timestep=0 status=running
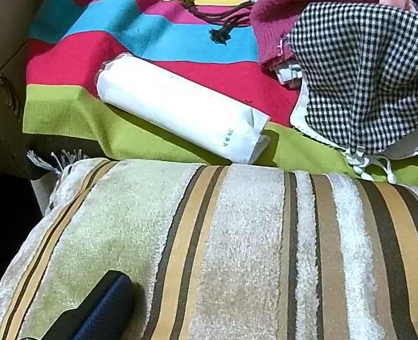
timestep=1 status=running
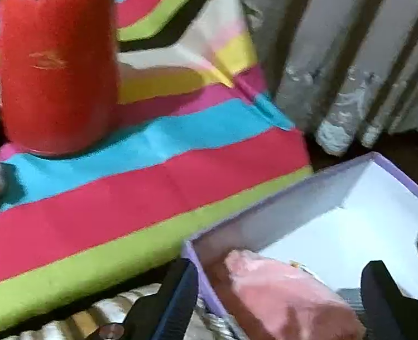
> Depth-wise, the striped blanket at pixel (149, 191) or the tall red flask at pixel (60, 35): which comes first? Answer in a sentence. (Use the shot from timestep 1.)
For the striped blanket at pixel (149, 191) versus the tall red flask at pixel (60, 35), closer to the camera is the tall red flask.
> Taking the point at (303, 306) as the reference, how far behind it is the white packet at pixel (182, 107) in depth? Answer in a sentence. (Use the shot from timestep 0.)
The camera's distance to the white packet at pixel (182, 107) is greater than its distance to the point at (303, 306) by 12.8 centimeters.
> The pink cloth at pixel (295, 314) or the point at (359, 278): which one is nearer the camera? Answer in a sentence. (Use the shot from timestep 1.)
Comparing how far the pink cloth at pixel (295, 314) and the point at (359, 278) are from the camera, the nearer is the pink cloth at pixel (295, 314).
